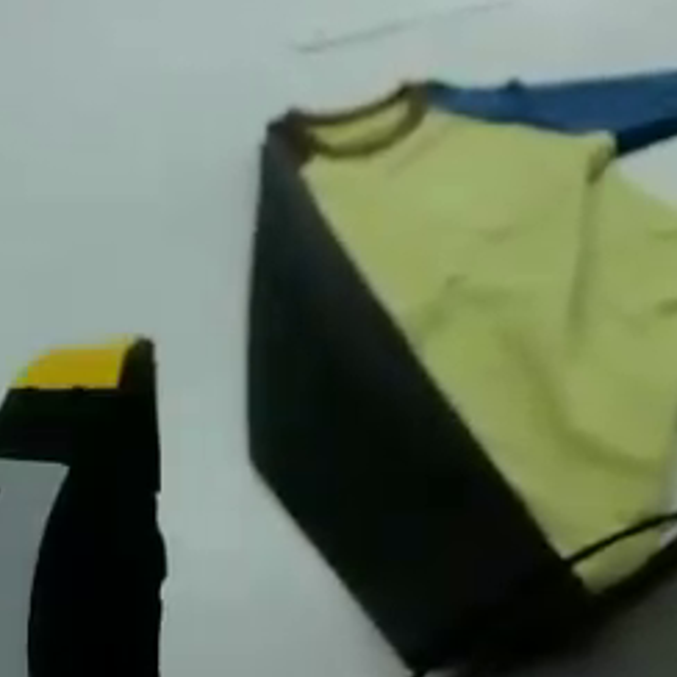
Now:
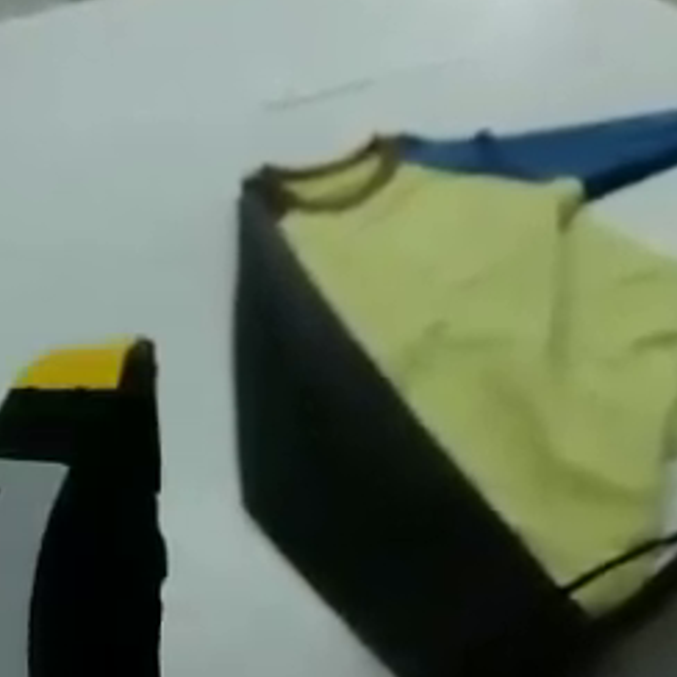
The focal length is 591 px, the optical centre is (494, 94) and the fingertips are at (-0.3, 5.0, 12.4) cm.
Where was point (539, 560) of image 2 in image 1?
[544, 529]
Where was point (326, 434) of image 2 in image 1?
[338, 389]
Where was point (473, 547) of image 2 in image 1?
[478, 514]
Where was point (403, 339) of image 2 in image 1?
[422, 293]
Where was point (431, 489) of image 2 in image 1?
[440, 450]
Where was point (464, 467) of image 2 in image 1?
[475, 428]
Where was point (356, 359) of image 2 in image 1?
[373, 312]
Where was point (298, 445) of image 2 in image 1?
[309, 401]
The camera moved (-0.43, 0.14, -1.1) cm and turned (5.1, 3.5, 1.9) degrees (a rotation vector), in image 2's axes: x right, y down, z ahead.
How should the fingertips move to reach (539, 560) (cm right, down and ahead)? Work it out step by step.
In image 1: (544, 529)
Lens distortion: too large to triangulate
Depth by eye ~ 22.3 cm
Right of the camera ~ 2.2 cm
Down from the camera ~ 23.0 cm
Offset = (right, down, depth) - fingertips = (2.2, 23.0, 22.3) - (-0.3, 5.0, 12.4) = (2.5, 18.0, 9.9) cm
Between the fingers? no
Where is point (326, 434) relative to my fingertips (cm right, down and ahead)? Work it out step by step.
In image 1: (338, 389)
Lens distortion: too large to triangulate
Depth by eye ~ 28.1 cm
Right of the camera ~ -9.4 cm
Down from the camera ~ 19.0 cm
Offset = (right, down, depth) - fingertips = (-9.4, 19.0, 28.1) - (-0.3, 5.0, 12.4) = (-9.1, 14.0, 15.7) cm
Between the fingers? no
